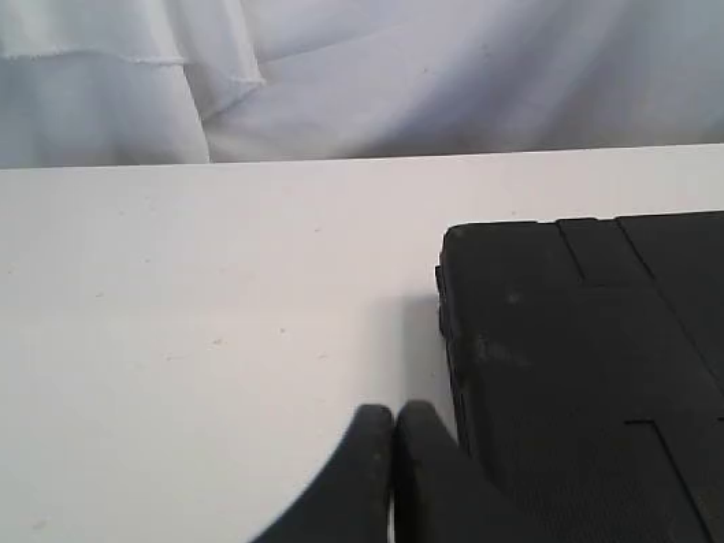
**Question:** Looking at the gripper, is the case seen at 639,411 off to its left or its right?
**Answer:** Right.

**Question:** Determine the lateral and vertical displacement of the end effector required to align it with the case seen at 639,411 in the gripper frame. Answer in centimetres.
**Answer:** Right by 10.2 centimetres and down by 7.0 centimetres.

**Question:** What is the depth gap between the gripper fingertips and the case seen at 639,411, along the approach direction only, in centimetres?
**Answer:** ~14.5 centimetres.

